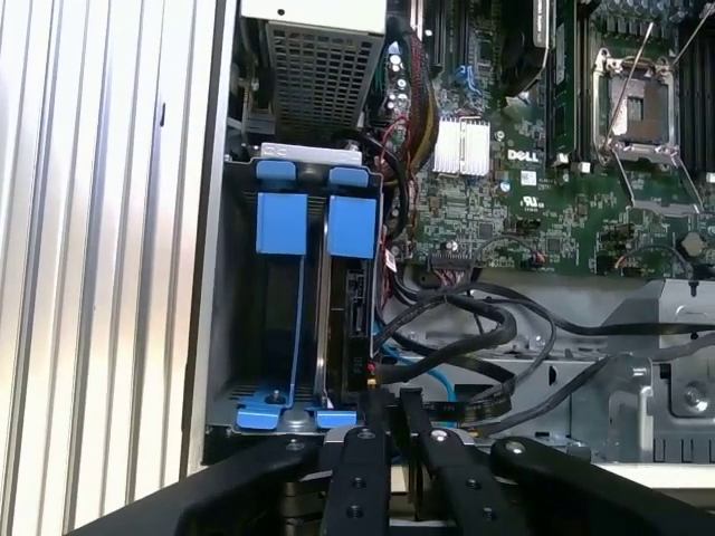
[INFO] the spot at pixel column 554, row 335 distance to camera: 26.3 centimetres
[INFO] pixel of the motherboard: column 525, row 190
